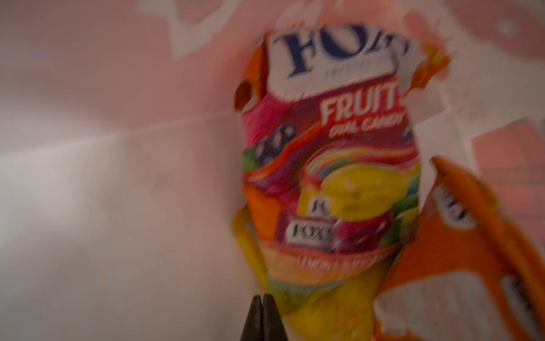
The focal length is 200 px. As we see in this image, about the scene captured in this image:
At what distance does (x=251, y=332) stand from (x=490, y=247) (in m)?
0.09

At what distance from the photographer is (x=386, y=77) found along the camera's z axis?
85 mm

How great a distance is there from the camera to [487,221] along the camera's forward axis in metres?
0.07

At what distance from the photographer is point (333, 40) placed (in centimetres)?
8.5

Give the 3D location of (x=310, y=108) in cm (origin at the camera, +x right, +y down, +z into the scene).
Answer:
(1.5, -2.3, 8.4)

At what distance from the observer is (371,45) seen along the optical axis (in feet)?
0.28

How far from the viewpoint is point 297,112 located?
0.09 meters

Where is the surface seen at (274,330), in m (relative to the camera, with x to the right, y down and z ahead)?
(0.001, 0.053, 0.066)

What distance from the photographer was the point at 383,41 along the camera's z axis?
0.09 meters

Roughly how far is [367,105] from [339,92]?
12mm

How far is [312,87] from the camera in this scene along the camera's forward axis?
83 millimetres

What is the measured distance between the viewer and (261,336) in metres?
0.06

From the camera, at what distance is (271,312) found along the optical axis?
75 millimetres

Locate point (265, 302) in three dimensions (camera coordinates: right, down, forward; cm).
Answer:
(-0.3, 5.3, 8.1)
